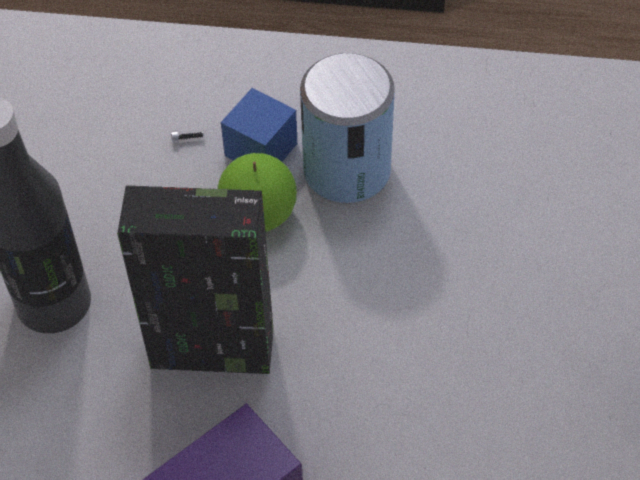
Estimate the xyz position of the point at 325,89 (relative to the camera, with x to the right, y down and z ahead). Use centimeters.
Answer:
(0.4, -11.7, 103.6)

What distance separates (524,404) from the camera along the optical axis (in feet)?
3.29

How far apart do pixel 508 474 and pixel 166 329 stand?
271 mm

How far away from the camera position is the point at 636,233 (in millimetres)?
1089

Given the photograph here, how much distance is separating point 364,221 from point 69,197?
0.25 m

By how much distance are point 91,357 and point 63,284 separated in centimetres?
6.7

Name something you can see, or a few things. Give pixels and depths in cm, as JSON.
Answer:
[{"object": "block", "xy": [259, 127], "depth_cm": 109.9}]

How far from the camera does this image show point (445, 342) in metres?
1.03

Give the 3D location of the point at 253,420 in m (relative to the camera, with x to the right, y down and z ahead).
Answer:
(-0.047, 0.128, 0.945)

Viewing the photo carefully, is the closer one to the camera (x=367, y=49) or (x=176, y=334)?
(x=176, y=334)

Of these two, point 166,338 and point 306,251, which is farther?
point 306,251

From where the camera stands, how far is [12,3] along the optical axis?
216.0 cm

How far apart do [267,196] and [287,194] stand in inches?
0.73

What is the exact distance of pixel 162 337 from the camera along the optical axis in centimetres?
98.2

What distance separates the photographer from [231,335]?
38.32 inches

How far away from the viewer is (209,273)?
0.91 meters

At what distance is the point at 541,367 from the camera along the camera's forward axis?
1019mm

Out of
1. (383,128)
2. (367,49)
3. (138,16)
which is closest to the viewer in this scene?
(383,128)
